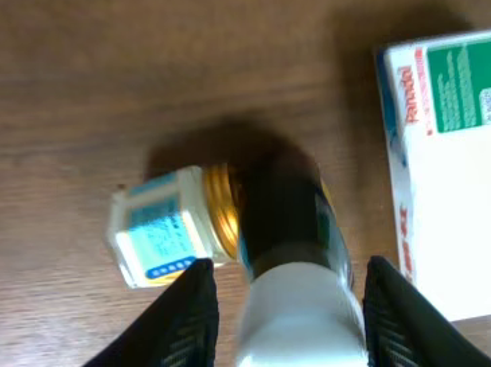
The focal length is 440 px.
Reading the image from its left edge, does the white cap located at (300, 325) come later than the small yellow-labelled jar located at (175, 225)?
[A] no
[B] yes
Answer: [B]
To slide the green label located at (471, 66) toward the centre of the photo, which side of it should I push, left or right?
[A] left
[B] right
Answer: [B]
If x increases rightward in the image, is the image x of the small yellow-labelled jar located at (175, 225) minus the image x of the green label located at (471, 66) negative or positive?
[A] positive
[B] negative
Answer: [B]
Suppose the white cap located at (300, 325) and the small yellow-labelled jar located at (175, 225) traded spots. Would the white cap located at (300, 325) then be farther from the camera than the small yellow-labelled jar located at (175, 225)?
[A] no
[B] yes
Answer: [B]
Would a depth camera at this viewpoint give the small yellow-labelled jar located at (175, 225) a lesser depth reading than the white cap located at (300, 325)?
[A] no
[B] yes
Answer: [A]
